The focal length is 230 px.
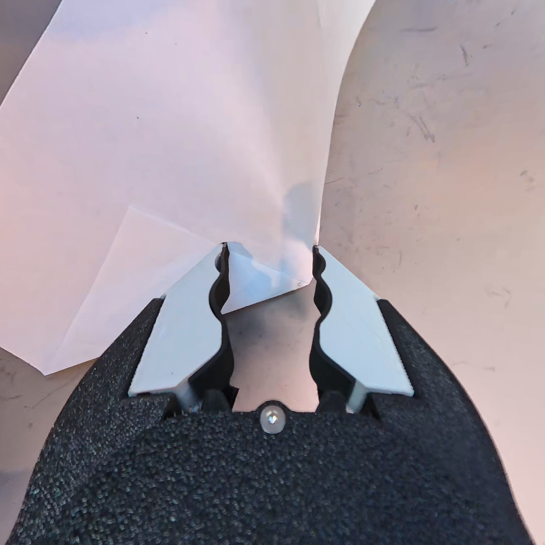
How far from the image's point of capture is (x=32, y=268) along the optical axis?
5.67 inches

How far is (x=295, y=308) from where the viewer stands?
160mm

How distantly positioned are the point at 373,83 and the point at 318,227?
10.5cm

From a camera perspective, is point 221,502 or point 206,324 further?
point 206,324

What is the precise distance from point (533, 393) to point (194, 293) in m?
0.264

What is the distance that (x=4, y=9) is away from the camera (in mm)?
135

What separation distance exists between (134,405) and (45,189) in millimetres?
160

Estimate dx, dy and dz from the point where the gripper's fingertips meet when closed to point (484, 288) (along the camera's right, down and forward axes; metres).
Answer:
(0.159, 0.027, 0.018)

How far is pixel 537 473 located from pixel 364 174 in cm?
27.2

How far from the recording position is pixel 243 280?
0.512ft

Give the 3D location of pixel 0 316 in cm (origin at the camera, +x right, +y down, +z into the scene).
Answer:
(-17.1, 2.8, 14.3)

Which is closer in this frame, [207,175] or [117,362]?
[117,362]

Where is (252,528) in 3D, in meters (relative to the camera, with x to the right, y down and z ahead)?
(-0.003, 0.042, 0.038)

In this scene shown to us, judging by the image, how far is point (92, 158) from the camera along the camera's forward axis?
0.144m

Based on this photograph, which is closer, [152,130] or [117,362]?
[117,362]

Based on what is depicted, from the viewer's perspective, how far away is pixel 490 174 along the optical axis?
16.7 centimetres

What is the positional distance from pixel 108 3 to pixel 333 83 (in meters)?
0.147

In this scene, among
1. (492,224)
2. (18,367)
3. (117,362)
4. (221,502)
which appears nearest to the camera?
(221,502)

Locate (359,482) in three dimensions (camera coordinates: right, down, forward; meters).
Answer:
(0.016, 0.039, 0.043)

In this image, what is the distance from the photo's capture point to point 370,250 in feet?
0.533

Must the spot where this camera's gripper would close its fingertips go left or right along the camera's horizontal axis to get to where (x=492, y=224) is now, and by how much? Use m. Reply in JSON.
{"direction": "right", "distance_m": 0.163}

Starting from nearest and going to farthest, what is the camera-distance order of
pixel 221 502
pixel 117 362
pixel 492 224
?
pixel 221 502
pixel 117 362
pixel 492 224

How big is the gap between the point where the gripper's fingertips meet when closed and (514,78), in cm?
21.4

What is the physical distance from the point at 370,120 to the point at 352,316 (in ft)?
0.480

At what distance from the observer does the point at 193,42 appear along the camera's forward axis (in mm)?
146

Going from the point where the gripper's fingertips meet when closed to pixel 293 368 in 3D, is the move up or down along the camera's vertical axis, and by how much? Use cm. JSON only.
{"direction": "down", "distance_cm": 8.2}

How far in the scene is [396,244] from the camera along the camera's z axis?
0.164 meters
